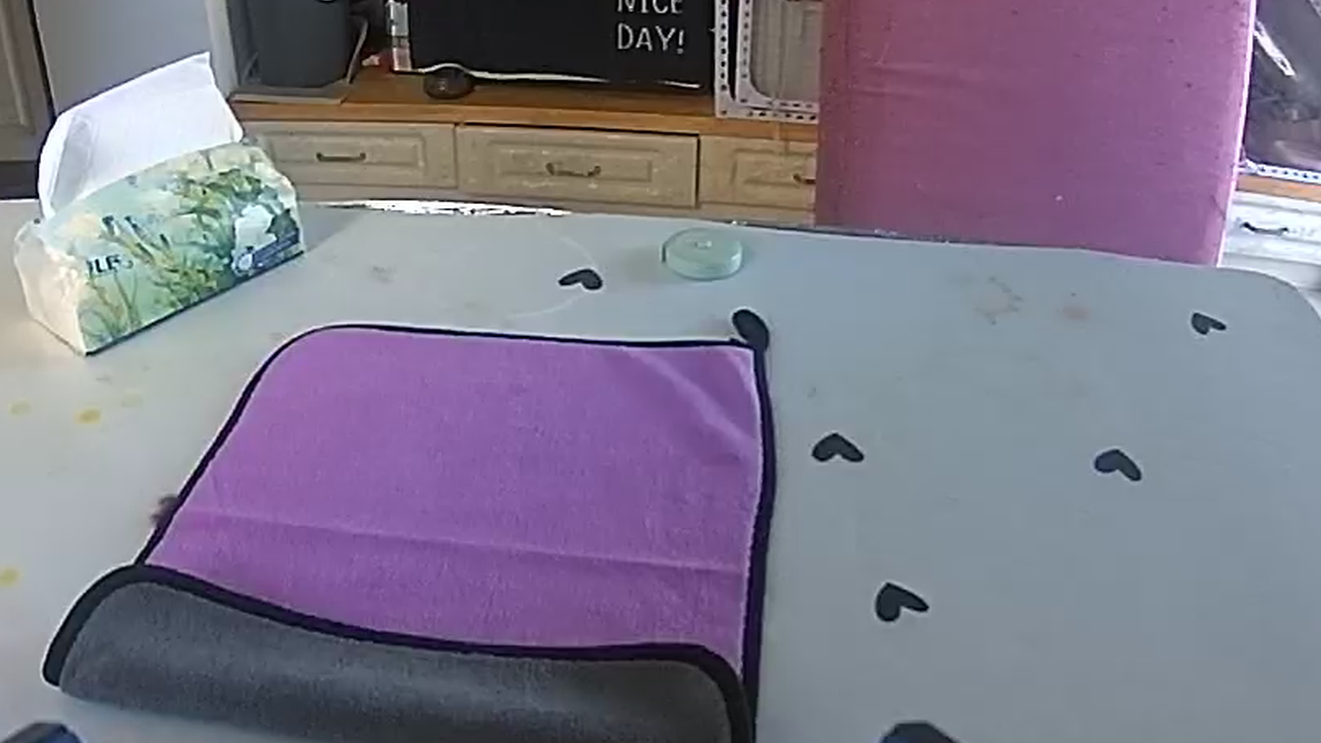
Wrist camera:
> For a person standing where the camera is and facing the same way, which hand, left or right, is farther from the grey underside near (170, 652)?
right
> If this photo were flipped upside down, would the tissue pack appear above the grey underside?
no
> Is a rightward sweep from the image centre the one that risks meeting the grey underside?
no
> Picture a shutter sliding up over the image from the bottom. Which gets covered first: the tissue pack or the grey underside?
the grey underside
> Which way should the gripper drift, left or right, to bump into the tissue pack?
left
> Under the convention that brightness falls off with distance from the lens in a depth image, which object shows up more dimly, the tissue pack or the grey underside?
the tissue pack
